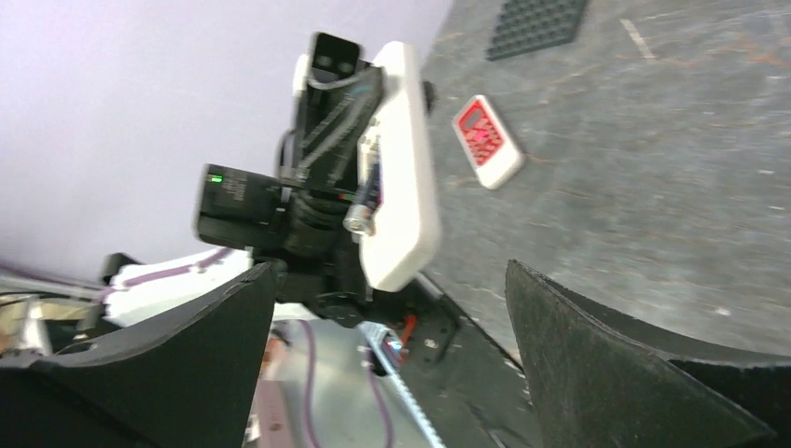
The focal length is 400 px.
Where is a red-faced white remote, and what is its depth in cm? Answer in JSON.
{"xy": [495, 158], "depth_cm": 45.2}
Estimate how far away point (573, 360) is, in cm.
9.3
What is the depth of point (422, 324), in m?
0.48
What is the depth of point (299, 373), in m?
0.71
